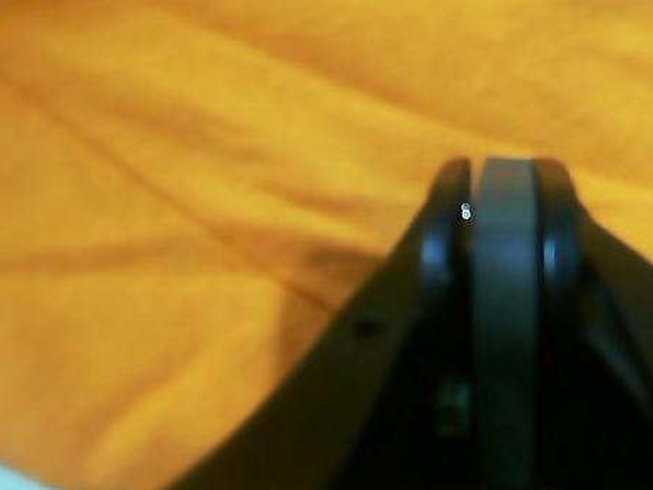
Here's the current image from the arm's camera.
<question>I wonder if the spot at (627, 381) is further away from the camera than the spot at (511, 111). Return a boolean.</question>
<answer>false</answer>
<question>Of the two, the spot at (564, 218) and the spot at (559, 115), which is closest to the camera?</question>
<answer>spot at (564, 218)</answer>
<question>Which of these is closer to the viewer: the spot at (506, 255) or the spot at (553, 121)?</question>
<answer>spot at (506, 255)</answer>
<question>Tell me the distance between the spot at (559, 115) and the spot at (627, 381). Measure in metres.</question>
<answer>0.081</answer>
